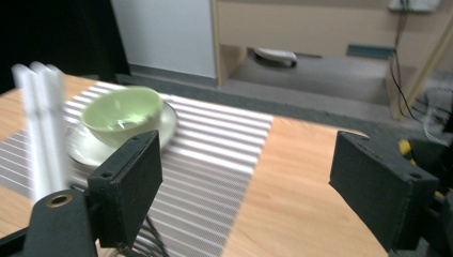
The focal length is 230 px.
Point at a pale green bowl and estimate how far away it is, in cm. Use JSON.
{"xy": [122, 115], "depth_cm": 41.6}
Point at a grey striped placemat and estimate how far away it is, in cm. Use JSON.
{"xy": [213, 151], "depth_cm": 38.3}
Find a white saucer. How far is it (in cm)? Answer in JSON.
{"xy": [89, 151], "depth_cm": 38.1}
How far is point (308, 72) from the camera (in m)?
1.825
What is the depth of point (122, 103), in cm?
41.4
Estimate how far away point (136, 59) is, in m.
1.876
